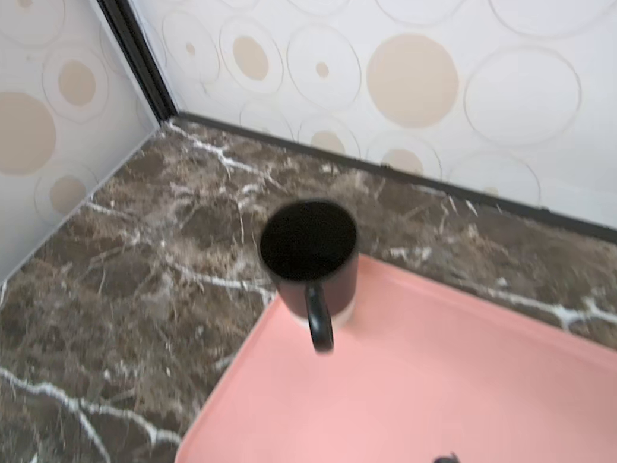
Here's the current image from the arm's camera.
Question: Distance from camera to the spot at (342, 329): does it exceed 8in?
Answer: Yes

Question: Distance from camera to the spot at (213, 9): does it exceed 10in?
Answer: Yes

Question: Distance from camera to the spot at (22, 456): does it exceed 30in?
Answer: No

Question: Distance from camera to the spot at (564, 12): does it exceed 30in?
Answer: No

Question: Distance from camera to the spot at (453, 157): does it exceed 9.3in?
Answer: Yes

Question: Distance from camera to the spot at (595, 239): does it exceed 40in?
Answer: No

